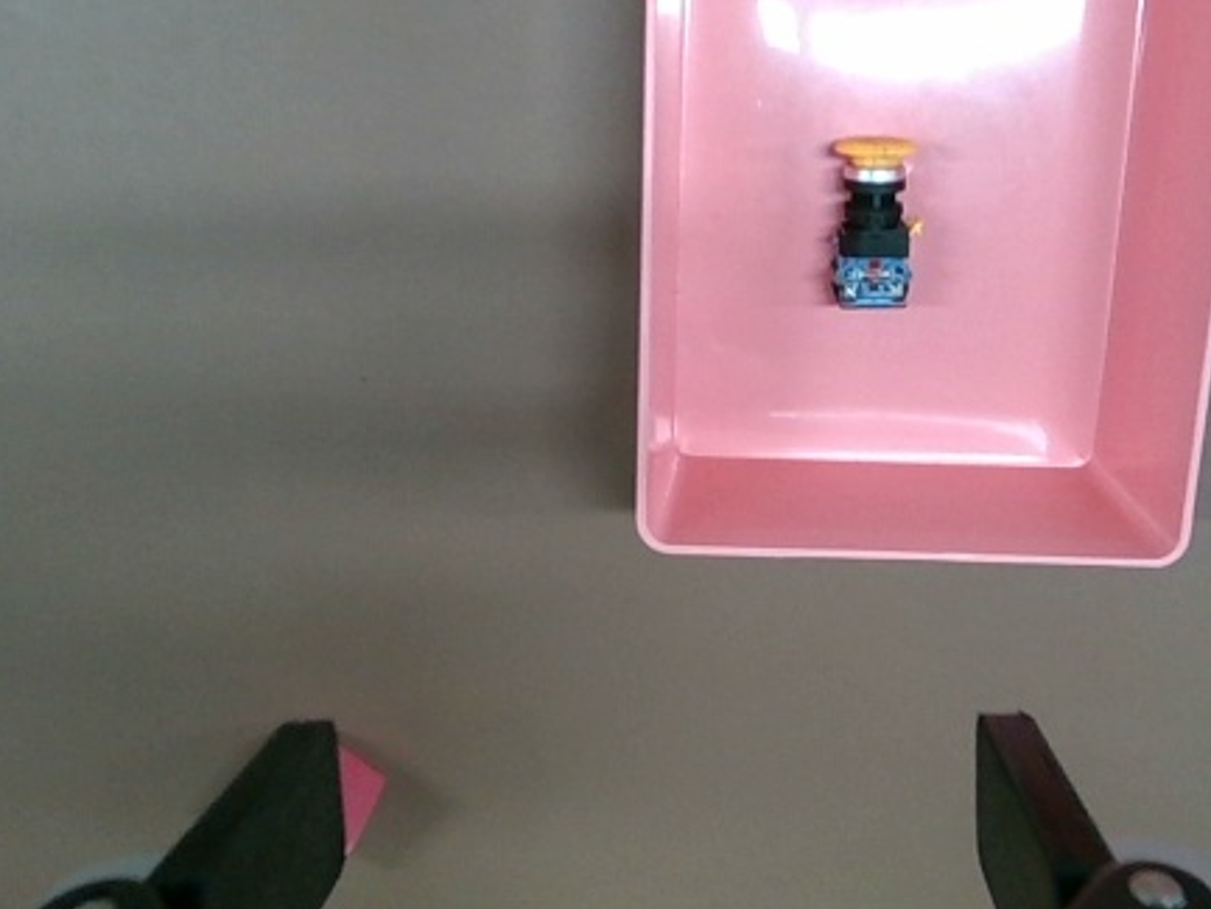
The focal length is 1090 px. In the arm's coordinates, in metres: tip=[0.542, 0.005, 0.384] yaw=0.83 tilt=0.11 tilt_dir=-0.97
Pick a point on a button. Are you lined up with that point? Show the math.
Button: pixel (871, 219)
Spot straight below the gripper: (720, 290)
Gap right in the picture: about 0.072 m
Gap up in the picture: about 0.037 m
Picture right, in the arm's axes = (cos(yaw), sin(yaw)) = (cos(0.83), sin(0.83)) = (0.675, 0.738)
Picture up, in the arm's axes = (-sin(yaw), cos(yaw)) = (-0.738, 0.675)
Move = gap right * picture right + gap up * picture up = 0.072 * (0.675, 0.738) + 0.037 * (-0.738, 0.675) = (0.021, 0.078) m
Goal = tip + move = (0.542, 0.005) + (0.021, 0.078) = (0.563, 0.083) m
Distance to move = sqrt(0.021^2 + 0.078^2) = 0.081 m
Lined up (within 0.02 m)? 0.081 >= 0.02, so no
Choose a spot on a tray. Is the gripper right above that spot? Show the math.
Tray: pixel (921, 518)
Spot straight below the gripper: (720, 290)
Gap right in the picture: about 0.094 m
Gap up in the picture: about -0.098 m
Picture right, in the arm's axes = (cos(yaw), sin(yaw)) = (cos(0.83), sin(0.83)) = (0.675, 0.738)
Picture up, in the arm's axes = (-sin(yaw), cos(yaw)) = (-0.738, 0.675)
Move = gap right * picture right + gap up * picture up = 0.094 * (0.675, 0.738) + (-0.098) * (-0.738, 0.675) = (0.136, 0.003) m
Goal = tip + move = (0.542, 0.005) + (0.136, 0.003) = (0.678, 0.008) m
Distance to move = sqrt(0.136^2 + 0.003^2) = 0.136 m
Lined up (within 0.02 m)? 0.136 >= 0.02, so no
